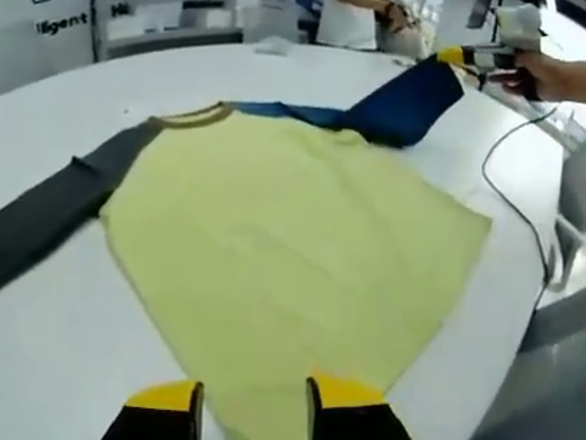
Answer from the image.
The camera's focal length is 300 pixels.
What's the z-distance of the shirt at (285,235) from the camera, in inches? 10.1 inches
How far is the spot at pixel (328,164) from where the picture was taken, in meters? 0.361 meters
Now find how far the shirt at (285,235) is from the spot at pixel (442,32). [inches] 211.9 inches
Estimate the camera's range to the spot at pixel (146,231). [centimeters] 23.2 centimeters
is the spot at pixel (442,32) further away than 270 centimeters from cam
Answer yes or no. yes
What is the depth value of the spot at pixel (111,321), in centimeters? 17.0 centimeters
